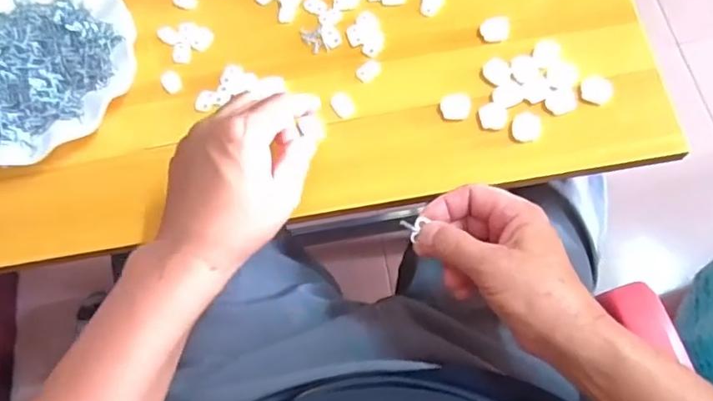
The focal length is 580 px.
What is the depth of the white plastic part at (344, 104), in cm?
46.1
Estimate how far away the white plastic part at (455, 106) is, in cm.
45.4
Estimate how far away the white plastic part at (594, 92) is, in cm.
45.2
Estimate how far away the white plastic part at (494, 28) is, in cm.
47.9
